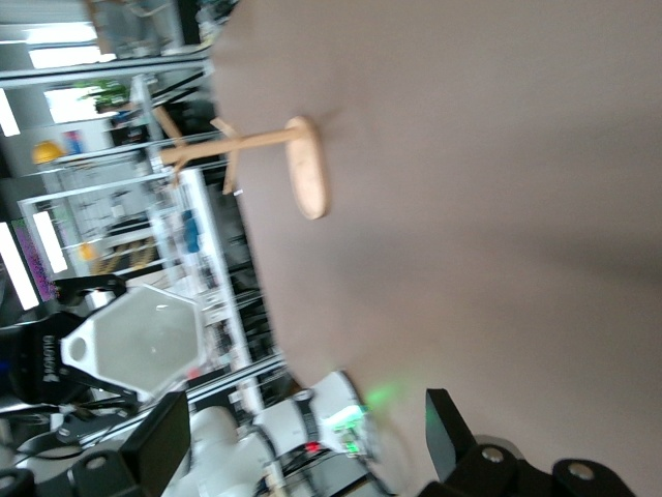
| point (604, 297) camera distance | 363 millimeters |
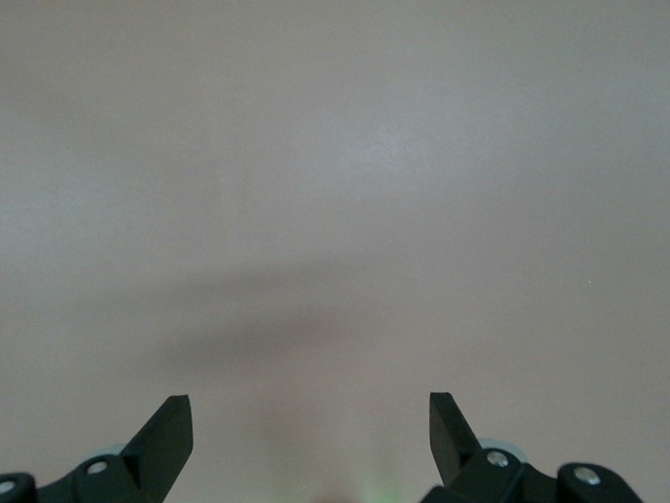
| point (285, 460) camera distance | 704 millimeters |
